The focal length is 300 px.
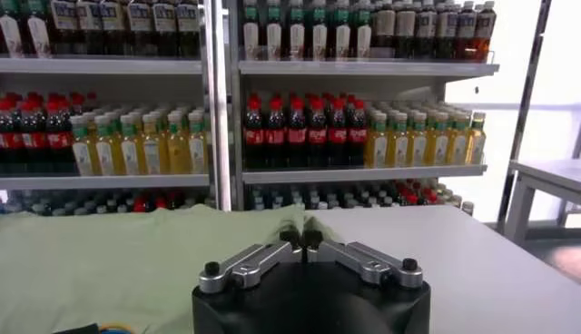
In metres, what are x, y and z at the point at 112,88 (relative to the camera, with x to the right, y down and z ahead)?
(-0.744, -0.327, 1.209)

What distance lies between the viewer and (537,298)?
1.087 ft

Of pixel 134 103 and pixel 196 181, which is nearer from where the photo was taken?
pixel 196 181

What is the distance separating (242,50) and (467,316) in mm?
920

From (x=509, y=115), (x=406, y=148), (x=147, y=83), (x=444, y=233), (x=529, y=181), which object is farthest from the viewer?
(x=509, y=115)

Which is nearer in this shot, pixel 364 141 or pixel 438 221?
pixel 438 221

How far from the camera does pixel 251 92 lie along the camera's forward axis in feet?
4.150

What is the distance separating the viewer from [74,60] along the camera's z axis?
0.884m

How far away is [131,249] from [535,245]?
231.8 centimetres

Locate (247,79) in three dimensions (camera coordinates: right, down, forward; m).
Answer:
(-0.192, -0.368, 1.233)

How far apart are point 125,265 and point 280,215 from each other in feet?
0.804

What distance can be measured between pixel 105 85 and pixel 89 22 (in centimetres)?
35.6

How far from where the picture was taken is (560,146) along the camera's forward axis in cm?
179.7

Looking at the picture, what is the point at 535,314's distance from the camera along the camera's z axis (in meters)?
0.309

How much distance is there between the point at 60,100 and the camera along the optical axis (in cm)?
98.1

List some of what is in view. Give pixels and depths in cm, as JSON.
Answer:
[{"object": "shirt", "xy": [109, 254], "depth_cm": 40.6}]

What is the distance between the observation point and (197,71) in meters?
0.937

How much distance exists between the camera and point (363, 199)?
1.190 m
